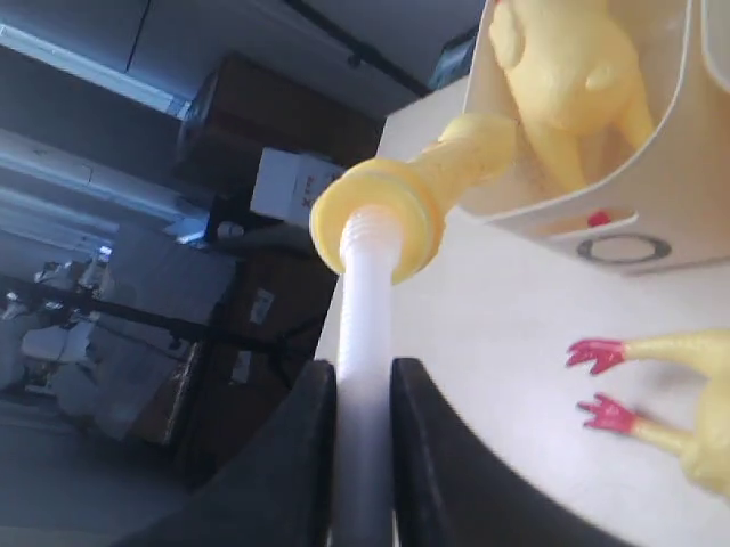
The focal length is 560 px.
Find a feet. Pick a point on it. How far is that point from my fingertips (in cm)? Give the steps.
Where the fingertips would meet: pixel (369, 408), depth ~ 12.0 cm
Feet: pixel (607, 353), depth ~ 39.3 cm
Forward = object depth - fingertip depth = 39.3 - 12.0 = 27.3 cm
Right of the fingertips ~ 16.8 cm
Down from the fingertips ~ 3.8 cm
Total distance = sqrt(forward**2 + right**2 + down**2) = sqrt(27.3**2 + 16.8**2 + 3.8**2) = 32.3 cm
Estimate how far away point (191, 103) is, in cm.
212.5
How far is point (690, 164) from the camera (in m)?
0.300
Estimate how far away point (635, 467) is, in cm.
38.5
